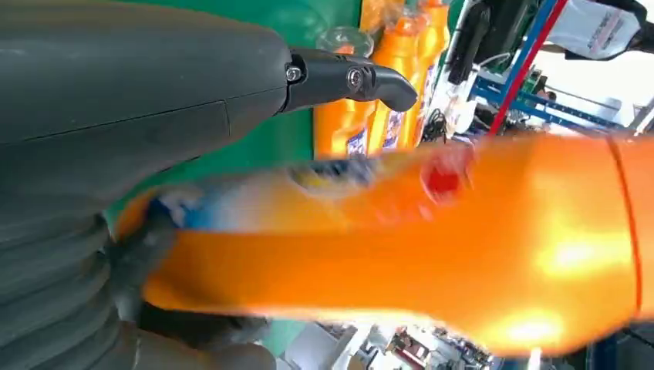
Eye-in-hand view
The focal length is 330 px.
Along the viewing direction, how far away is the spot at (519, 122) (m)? 3.500 meters
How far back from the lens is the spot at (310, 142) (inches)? 18.1 inches
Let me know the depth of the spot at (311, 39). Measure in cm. 36.0 centimeters
